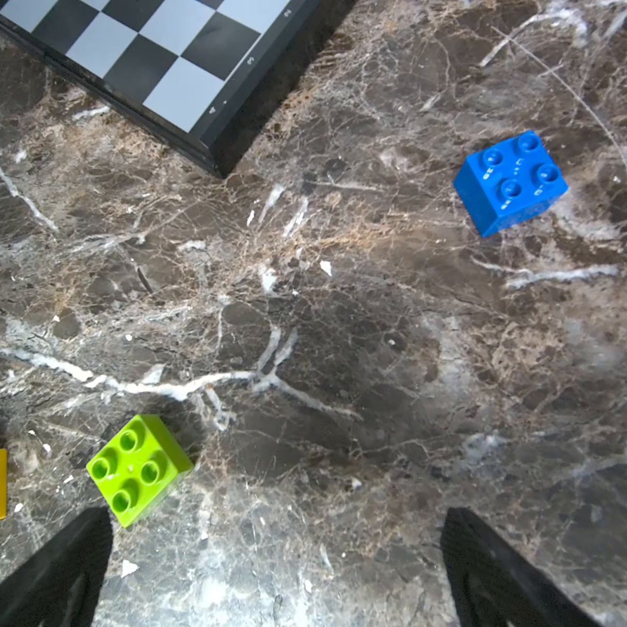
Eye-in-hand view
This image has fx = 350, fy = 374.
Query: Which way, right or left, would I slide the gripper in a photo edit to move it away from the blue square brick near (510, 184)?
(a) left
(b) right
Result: a
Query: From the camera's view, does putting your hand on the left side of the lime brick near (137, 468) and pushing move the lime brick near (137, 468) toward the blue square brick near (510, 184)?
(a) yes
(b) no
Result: a
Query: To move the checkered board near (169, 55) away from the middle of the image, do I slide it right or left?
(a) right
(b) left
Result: b
